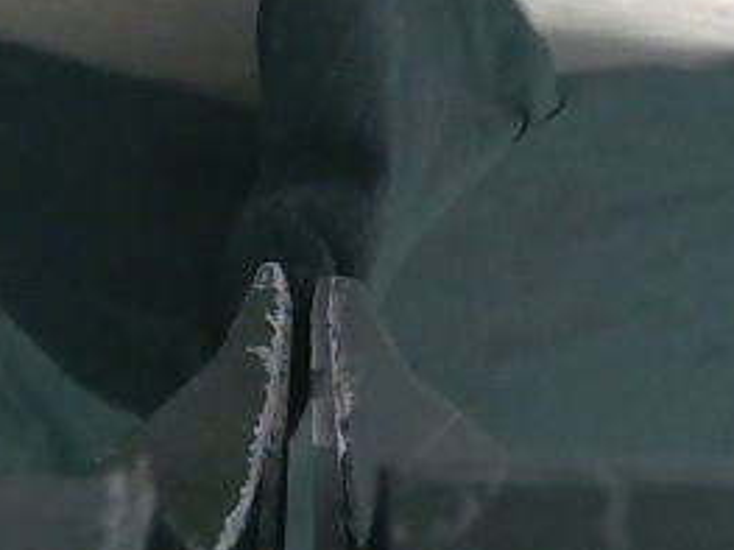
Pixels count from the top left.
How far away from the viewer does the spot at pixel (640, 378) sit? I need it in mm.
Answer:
442 millimetres
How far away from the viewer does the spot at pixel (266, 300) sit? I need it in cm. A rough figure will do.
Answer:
13 centimetres
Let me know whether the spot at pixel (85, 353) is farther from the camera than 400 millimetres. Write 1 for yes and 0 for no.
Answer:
0
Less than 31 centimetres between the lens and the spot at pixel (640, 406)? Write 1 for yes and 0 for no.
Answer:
0
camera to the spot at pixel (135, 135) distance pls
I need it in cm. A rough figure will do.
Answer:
28 centimetres
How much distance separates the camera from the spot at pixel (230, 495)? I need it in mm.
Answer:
75 millimetres
